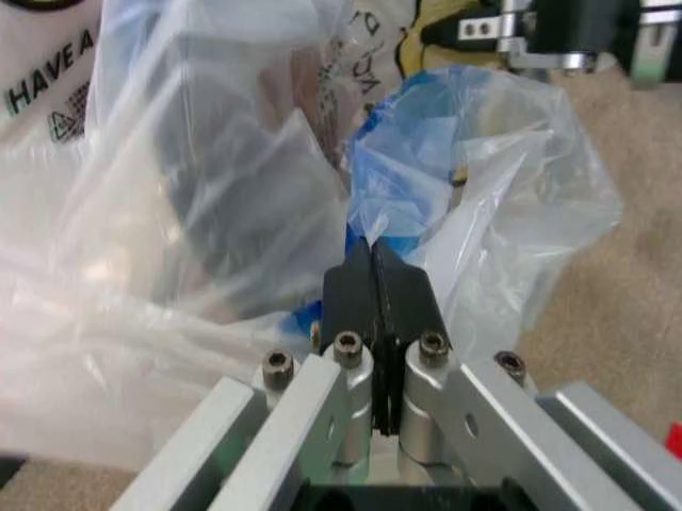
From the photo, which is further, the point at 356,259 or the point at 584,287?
the point at 584,287

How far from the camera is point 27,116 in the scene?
0.293 meters

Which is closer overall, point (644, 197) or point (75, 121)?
point (75, 121)

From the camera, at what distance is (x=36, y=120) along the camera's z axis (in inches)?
11.84

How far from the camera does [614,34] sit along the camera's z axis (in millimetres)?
182

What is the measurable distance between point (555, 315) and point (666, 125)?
0.420 meters

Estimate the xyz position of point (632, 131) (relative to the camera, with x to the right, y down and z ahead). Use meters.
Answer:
(0.583, -0.187, 0.681)

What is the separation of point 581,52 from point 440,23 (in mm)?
100

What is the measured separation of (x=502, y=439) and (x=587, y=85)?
0.865 m

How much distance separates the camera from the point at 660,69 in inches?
6.95

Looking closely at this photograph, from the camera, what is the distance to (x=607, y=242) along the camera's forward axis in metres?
0.605

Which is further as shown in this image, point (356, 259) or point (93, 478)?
point (93, 478)

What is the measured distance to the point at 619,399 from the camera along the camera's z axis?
20.53 inches

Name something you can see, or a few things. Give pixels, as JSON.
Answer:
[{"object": "garbage bag", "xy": [469, 180]}]

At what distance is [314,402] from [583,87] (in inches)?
34.44

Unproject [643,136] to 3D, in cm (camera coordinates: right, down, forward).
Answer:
(60.0, -17.8, 67.7)

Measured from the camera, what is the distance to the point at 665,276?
1.932ft

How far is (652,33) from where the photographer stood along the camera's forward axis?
0.171m
